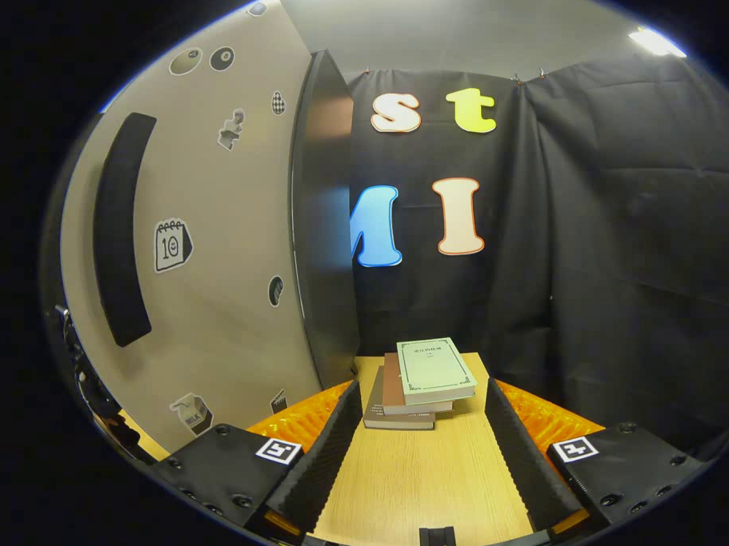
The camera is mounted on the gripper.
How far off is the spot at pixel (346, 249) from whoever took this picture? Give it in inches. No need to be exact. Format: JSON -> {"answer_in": 25}
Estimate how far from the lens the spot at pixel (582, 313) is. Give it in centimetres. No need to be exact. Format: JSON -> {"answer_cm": 51}
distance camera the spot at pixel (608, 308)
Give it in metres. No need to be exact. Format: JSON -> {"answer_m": 0.44}
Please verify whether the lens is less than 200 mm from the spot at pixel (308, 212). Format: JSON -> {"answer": false}
